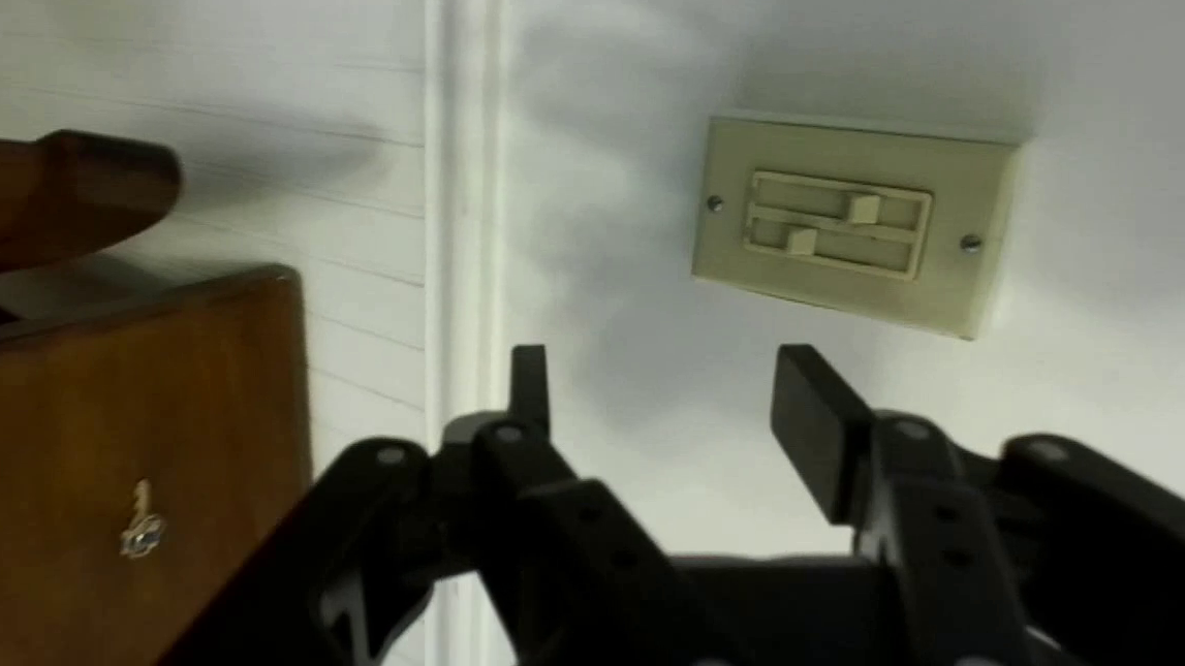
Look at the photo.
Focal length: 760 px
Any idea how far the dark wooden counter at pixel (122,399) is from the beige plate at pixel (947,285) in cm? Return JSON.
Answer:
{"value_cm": 45.2}
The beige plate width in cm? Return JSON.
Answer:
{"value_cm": 7.0}
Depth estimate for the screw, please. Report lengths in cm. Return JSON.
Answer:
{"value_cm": 27.0}
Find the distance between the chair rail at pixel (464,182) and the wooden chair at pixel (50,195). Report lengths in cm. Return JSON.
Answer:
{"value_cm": 23.1}
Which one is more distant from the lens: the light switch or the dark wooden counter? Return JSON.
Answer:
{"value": "dark wooden counter"}
